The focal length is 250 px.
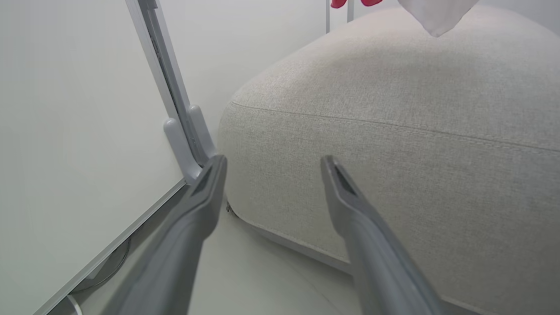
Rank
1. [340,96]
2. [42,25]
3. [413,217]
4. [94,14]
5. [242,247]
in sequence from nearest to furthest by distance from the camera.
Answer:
[413,217], [340,96], [42,25], [94,14], [242,247]

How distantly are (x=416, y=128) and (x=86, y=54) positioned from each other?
51.9cm

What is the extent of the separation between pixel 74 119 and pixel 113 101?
75 mm

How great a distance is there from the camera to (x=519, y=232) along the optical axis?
0.723ft

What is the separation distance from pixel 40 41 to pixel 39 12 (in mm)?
42

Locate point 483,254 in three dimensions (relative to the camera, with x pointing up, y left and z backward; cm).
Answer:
(-10.0, -20.9, -24.9)

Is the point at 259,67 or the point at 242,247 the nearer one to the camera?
the point at 242,247

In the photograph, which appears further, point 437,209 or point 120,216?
point 120,216

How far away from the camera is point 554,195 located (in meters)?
0.199

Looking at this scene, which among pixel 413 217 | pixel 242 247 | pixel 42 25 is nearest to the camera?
pixel 413 217

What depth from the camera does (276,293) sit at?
18.58 inches

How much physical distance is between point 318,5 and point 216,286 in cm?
135.0

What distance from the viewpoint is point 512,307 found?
0.264m

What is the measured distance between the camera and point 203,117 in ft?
2.199

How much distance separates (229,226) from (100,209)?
27.4 centimetres

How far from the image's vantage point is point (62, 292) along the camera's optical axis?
0.442 meters

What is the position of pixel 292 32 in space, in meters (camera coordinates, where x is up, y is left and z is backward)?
(0.556, -0.057, -1.056)

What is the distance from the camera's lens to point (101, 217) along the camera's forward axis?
48.5 cm

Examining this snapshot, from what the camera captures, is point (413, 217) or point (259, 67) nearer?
point (413, 217)

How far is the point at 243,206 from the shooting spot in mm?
441

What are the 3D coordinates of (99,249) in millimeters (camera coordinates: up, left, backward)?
(-186, 362, -492)

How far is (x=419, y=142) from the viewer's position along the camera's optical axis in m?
0.246

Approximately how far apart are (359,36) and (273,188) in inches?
13.96
